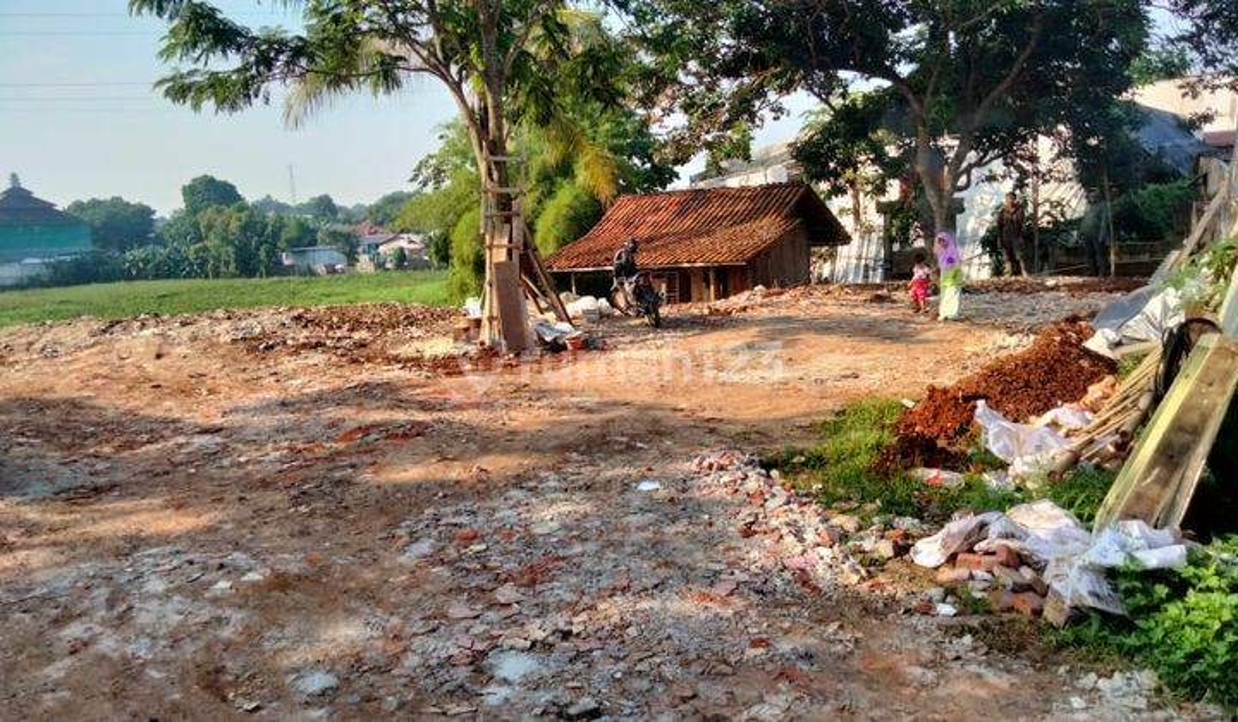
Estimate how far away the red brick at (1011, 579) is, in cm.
412.1
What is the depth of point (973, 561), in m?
4.320
